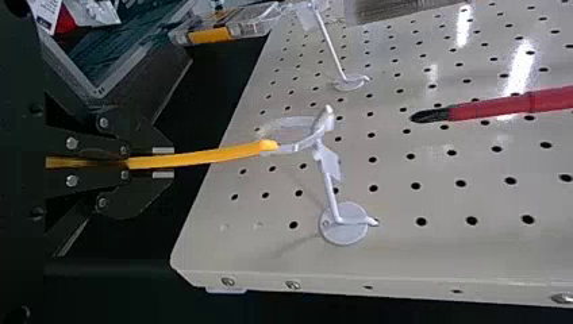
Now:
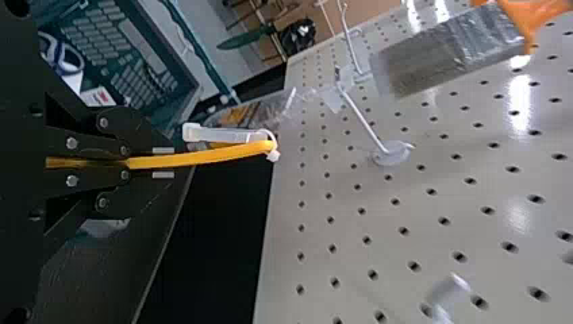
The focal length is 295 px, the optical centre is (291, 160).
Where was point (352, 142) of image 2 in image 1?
[320, 71]
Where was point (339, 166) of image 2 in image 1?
[304, 86]
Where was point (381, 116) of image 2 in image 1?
[353, 53]
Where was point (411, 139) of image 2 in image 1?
[369, 73]
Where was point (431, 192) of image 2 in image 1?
[370, 114]
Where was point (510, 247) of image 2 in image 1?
[411, 158]
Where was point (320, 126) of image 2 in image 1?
[299, 54]
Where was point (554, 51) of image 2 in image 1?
[512, 21]
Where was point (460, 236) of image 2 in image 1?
[378, 146]
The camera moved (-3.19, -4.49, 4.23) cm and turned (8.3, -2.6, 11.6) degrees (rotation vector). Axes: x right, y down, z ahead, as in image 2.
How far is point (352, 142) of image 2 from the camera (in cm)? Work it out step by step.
In image 1: (320, 71)
Lens distortion: small
With the camera's turn undone = (320, 71) rotated by (-8.3, 2.6, -11.6) degrees = (319, 110)
Parallax in x = 319 - 352 = -33 px
Pixels from centre = 319 - 291 = 28 px
Depth = (focal length * move right - pixels from centre * move ahead) / parallax = (295 * (-3.19) - 28 * 4.23) / (-33) = (-941.05 - 118.44) / (-33) = -1059.49 / (-33) = 32.1 cm
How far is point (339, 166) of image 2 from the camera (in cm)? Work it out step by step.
In image 1: (304, 86)
Lens distortion: small
With the camera's turn undone = (304, 86) rotated by (-8.3, 2.6, -11.6) degrees = (306, 127)
Parallax in y = 127 - 166 = -39 px
Pixels from centre = 127 - 160 = -33 px
Depth = (focal length * move down - pixels from centre * move ahead) / parallax = (295 * (-4.49) - (-33) * 4.23) / (-39) = (-1324.55 - (-139.59)) / (-39) = -1184.96 / (-39) = 30.4 cm
